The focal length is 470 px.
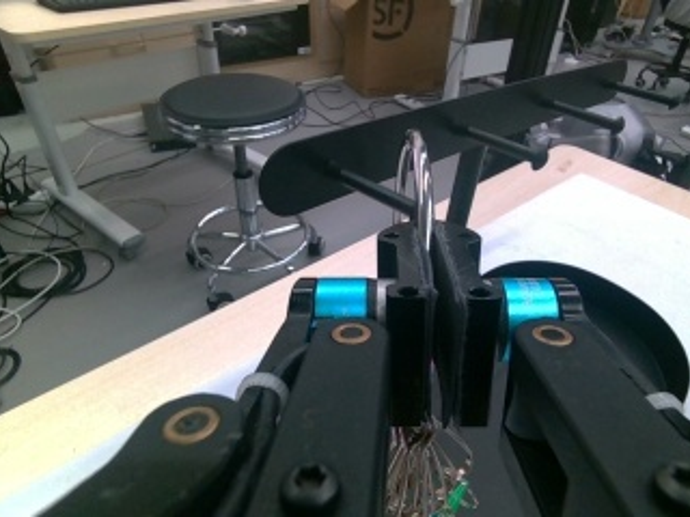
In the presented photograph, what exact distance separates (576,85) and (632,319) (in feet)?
0.64

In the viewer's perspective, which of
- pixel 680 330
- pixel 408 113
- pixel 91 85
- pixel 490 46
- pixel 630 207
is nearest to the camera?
pixel 408 113

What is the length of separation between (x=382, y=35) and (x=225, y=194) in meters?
1.23

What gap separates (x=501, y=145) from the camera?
0.17 meters

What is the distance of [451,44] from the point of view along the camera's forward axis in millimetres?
2026

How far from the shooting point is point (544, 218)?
0.47m

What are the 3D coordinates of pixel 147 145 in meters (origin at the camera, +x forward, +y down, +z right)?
(1.968, -0.460, -0.796)

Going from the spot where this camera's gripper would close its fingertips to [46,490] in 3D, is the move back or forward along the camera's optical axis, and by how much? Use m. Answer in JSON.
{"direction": "forward", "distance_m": 0.145}

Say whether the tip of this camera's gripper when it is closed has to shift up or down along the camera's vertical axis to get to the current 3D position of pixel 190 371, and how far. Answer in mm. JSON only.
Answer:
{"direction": "down", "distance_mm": 70}

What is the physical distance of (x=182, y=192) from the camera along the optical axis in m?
1.69

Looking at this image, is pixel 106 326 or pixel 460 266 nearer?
pixel 460 266

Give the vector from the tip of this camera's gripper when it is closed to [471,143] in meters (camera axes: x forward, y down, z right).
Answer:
(0.086, -0.057, 0.036)

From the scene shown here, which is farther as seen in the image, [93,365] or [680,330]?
[93,365]

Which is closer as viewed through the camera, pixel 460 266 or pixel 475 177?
pixel 460 266

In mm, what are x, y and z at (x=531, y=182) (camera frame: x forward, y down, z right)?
(551, -93, 227)

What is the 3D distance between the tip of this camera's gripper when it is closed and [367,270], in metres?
0.31

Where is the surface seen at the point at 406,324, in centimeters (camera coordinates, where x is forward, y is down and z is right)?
(8.5, 1.2, 1.1)

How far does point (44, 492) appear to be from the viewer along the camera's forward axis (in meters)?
0.26

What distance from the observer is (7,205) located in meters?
1.56

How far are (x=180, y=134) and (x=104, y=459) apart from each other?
816mm

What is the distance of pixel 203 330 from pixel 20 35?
0.92m

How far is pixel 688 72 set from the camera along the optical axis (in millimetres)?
2724

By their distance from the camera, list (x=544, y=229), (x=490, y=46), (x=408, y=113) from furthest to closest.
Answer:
1. (x=490, y=46)
2. (x=544, y=229)
3. (x=408, y=113)

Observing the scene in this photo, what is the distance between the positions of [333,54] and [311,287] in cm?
278.2

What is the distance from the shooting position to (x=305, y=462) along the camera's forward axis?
0.05 m

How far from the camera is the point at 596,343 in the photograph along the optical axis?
6.9 cm

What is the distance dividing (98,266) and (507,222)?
1.25 m
